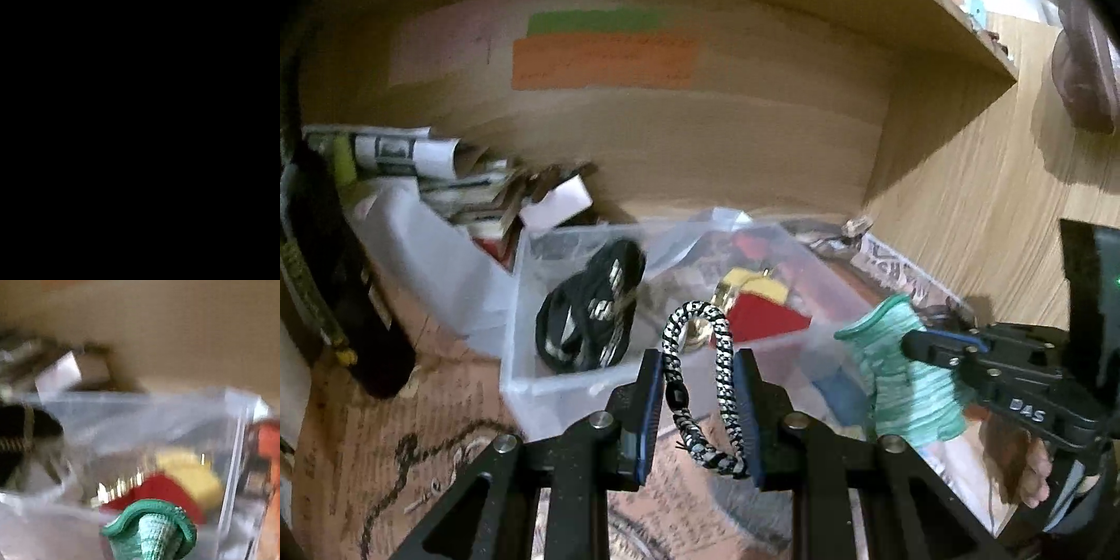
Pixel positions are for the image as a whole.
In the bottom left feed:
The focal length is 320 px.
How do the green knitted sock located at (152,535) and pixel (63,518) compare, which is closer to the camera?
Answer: Should be the green knitted sock located at (152,535).
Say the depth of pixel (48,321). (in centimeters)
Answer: 44.9 centimeters from the camera.
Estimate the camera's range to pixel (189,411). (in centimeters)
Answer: About 35.3 centimeters from the camera.
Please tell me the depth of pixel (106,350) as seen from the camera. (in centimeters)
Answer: It's about 43.4 centimeters away.
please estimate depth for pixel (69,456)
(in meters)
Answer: It's about 0.286 meters away.
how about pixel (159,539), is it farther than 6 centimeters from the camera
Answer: Yep.
